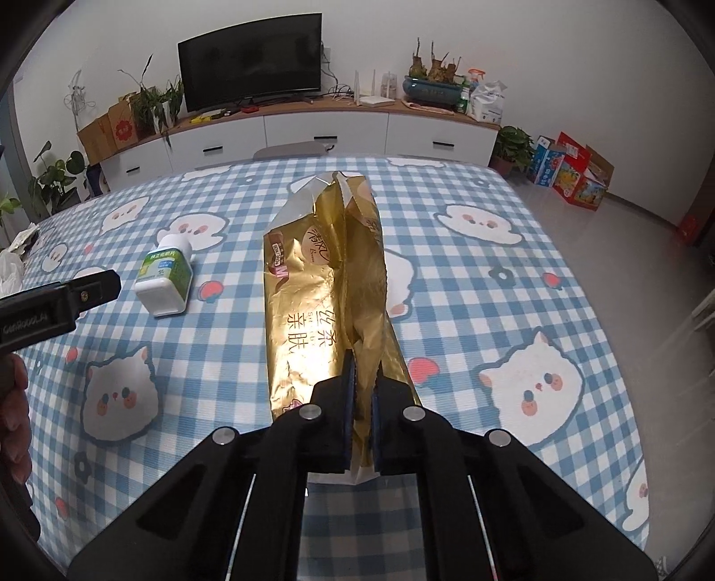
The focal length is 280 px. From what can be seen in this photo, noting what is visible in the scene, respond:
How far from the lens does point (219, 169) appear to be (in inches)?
14.55

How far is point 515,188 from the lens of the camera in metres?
1.39

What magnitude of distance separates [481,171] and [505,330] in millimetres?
315

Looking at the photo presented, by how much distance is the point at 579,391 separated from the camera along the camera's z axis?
0.17 meters

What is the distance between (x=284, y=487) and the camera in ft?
0.16

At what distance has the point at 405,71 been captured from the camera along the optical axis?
106.1cm

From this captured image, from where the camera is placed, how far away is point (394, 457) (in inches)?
2.54

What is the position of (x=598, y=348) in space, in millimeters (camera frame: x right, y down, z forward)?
(233, 58, 196)

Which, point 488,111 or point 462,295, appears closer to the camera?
point 462,295

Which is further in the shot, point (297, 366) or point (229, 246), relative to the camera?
point (229, 246)

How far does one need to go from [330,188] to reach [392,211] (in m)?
0.16

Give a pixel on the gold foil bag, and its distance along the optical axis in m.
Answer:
(331,309), 0.164 m

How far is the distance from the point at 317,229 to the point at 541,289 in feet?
0.74

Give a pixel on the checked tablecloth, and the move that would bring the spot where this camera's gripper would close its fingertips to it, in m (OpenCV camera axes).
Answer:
(469, 313), offset (0.086, -0.018, 0.088)

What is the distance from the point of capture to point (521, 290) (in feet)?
0.78

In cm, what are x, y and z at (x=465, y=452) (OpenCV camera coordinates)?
(2.9, 4.7, 6.6)

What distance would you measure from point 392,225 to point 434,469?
25.5 cm

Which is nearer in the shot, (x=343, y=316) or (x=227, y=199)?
(x=343, y=316)

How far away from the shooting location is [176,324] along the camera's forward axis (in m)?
0.19
